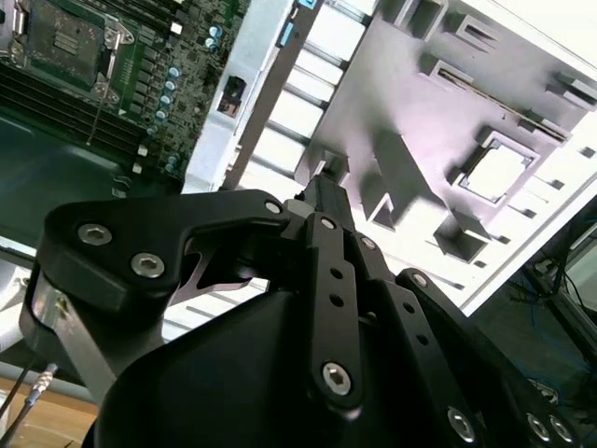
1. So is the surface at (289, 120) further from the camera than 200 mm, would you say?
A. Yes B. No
A
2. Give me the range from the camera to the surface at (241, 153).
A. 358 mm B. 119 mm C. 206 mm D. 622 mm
A
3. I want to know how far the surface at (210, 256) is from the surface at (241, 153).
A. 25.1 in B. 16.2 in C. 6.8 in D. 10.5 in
D
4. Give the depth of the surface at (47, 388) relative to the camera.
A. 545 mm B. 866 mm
B
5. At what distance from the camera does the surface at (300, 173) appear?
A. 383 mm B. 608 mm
A
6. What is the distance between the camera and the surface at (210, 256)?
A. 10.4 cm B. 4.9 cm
A
